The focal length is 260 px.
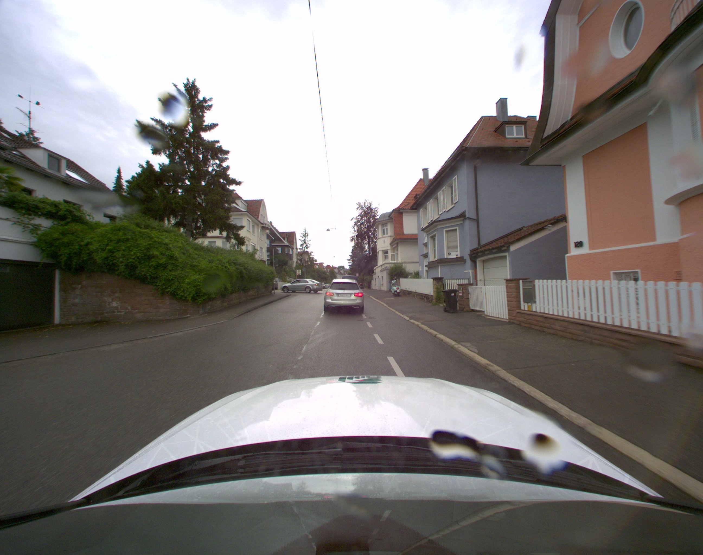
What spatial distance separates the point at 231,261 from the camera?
13.0 metres

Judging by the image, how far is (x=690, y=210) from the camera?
4.62 metres

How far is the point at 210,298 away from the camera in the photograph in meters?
11.4

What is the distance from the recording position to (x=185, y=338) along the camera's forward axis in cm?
674

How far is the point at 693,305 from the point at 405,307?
9.73 metres

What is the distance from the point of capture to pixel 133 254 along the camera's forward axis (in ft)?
32.4

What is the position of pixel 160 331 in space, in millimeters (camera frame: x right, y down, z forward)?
(-5635, 1576, 7553)

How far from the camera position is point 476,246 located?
13850 millimetres

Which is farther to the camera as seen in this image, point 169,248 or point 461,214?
point 461,214

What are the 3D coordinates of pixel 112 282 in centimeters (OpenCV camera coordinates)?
(-976, 27, 1052)

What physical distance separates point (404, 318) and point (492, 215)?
8.36 meters

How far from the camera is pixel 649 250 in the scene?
5.78m

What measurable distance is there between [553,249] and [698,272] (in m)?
7.07

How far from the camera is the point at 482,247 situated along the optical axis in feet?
45.3

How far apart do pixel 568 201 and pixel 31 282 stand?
1837cm

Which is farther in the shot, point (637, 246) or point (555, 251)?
point (555, 251)

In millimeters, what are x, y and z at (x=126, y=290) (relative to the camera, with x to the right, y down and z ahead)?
(-9214, 570, 10552)

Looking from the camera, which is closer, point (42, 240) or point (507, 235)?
point (42, 240)

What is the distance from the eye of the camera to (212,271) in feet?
37.9

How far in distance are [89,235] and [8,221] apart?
206 centimetres

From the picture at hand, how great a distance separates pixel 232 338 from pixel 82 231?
8.57 m

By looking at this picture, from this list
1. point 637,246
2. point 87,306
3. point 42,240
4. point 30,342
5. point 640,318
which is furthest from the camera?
point 87,306

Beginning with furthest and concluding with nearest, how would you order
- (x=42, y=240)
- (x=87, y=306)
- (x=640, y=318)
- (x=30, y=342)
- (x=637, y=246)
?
(x=87, y=306)
(x=42, y=240)
(x=30, y=342)
(x=637, y=246)
(x=640, y=318)
